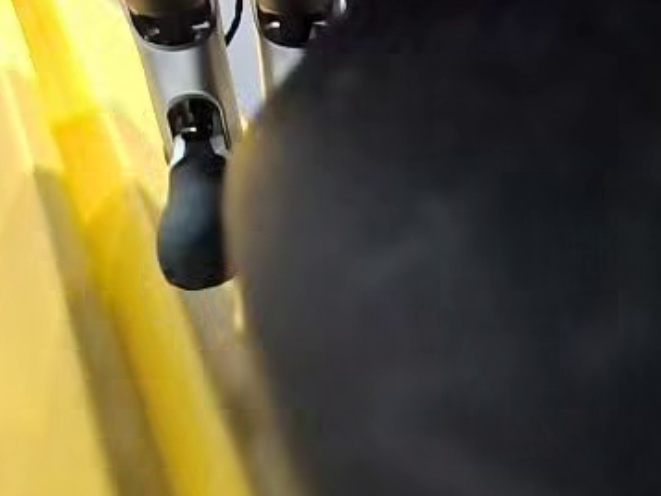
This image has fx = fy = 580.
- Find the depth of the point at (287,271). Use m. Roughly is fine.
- Close to 0.07 meters.
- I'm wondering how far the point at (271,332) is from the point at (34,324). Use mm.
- Close to 63 millimeters.
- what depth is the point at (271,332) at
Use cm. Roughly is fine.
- Close to 7 centimeters.
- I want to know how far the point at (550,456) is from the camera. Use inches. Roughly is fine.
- I'd say 2 inches.
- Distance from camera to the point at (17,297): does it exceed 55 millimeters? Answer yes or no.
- yes
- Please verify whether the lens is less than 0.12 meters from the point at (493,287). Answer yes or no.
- yes
